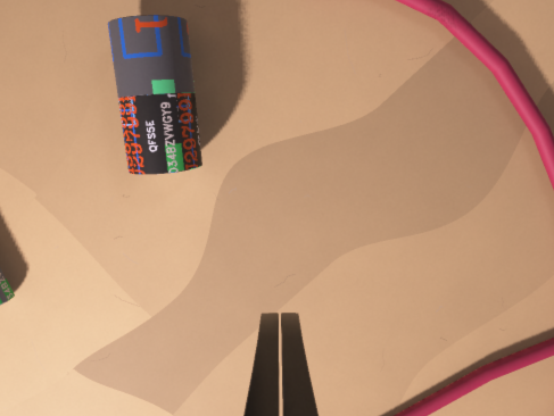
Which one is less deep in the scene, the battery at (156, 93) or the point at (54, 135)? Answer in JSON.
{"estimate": "battery at (156, 93)"}
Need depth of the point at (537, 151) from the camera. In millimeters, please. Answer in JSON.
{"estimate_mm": 177}
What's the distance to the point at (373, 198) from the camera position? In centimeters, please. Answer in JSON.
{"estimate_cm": 18.0}
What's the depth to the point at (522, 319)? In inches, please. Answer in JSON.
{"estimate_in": 7.6}
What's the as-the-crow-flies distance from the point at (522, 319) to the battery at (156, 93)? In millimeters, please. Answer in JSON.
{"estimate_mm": 173}
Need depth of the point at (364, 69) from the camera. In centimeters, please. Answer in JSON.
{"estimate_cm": 16.8}
